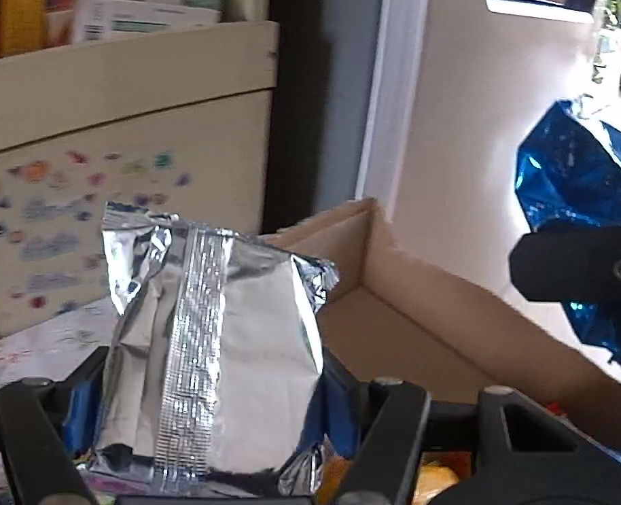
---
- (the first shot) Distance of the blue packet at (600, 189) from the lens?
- approximately 4.9 inches
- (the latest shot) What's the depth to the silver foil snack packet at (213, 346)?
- approximately 4.8 inches
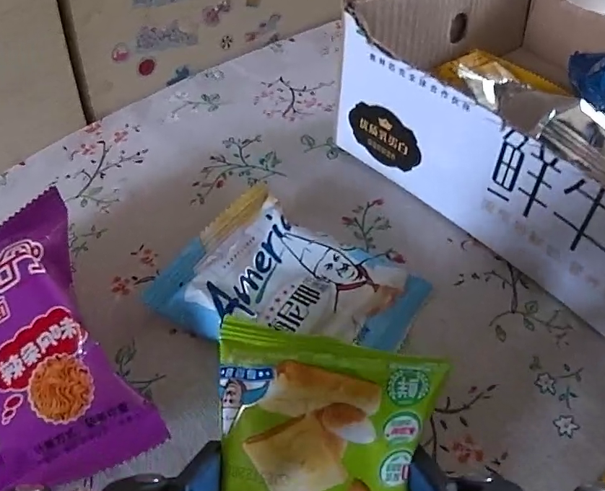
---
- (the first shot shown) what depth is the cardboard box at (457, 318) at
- approximately 13.9 inches
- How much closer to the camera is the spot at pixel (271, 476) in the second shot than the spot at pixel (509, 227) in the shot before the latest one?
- 23.0 inches
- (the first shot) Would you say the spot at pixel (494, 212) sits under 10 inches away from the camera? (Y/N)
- N
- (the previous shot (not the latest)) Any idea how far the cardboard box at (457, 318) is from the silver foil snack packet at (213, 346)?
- approximately 10.5 inches
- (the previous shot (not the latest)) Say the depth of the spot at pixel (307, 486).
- approximately 4.7 inches
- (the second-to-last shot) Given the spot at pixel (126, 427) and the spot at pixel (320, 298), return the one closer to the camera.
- the spot at pixel (126, 427)
